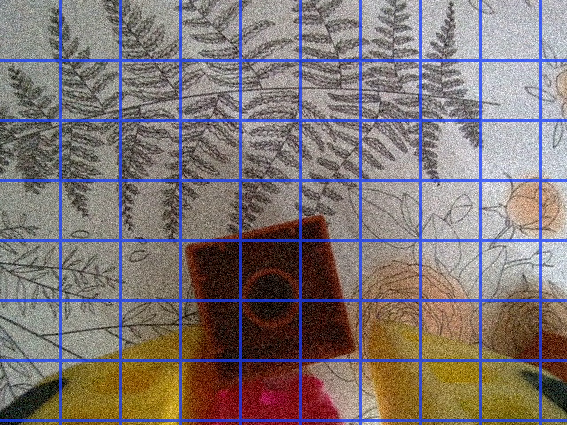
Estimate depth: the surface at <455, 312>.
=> Somewhere near 10.4cm.
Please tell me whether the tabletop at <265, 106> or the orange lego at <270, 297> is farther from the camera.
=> The tabletop is further away.
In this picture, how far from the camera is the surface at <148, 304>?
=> It's roughly 9.5cm from the lens.
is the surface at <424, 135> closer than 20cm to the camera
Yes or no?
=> Yes
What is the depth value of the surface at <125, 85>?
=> That's 10.1cm.
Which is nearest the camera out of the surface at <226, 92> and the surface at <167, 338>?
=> The surface at <167, 338> is nearer.
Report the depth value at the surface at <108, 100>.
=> 10.0cm.
